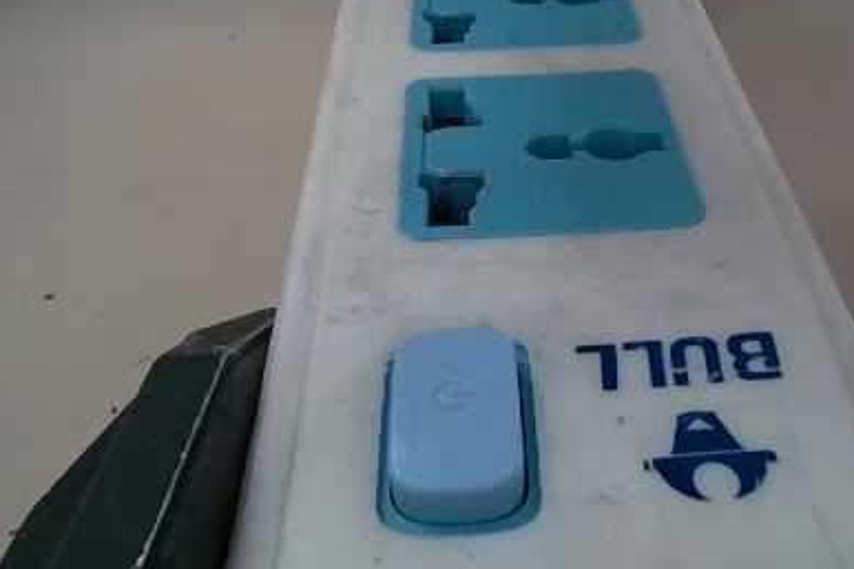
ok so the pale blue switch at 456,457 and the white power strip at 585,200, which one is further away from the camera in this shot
I'd go with the white power strip.
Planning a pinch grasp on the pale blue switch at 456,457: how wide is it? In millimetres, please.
That'd be about 10 mm.
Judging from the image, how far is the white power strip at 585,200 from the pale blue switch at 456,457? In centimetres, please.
Best guess: 3.5 cm.
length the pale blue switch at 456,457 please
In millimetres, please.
About 16 mm.
